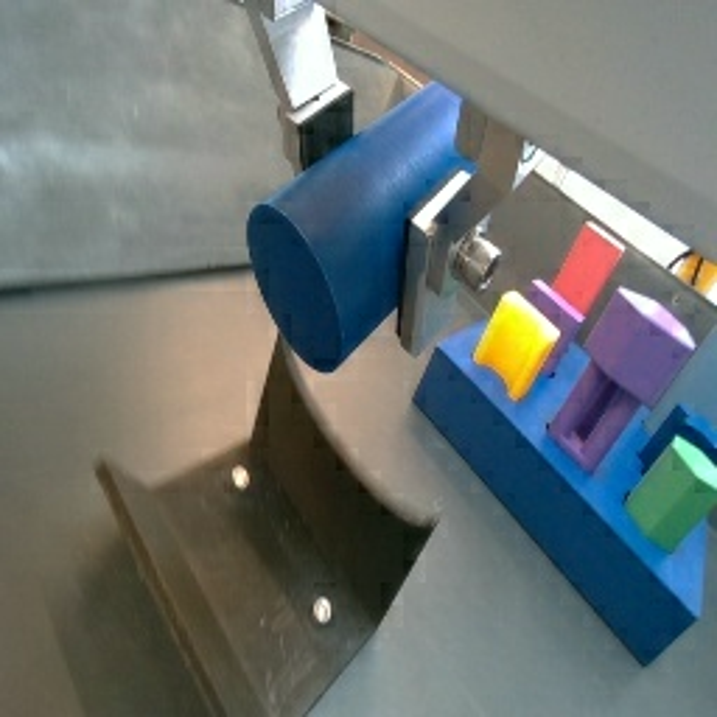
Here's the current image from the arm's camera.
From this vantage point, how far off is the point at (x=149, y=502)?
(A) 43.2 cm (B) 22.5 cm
(B) 22.5 cm

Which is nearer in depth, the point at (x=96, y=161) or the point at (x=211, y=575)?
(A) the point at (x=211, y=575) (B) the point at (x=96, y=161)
(A) the point at (x=211, y=575)

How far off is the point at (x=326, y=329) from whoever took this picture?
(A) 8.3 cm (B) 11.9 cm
(B) 11.9 cm

